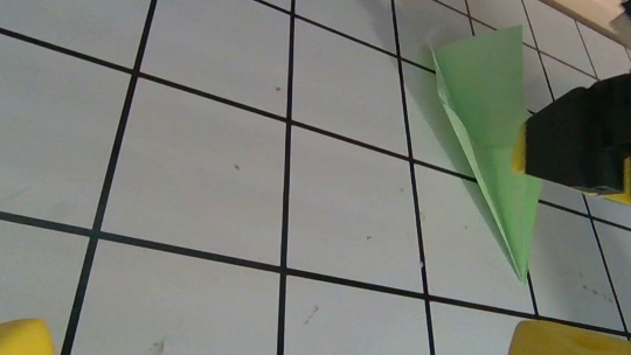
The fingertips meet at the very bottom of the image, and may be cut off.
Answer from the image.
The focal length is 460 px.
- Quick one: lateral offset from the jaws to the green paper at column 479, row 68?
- Roughly 17 centimetres right for the green paper at column 479, row 68.
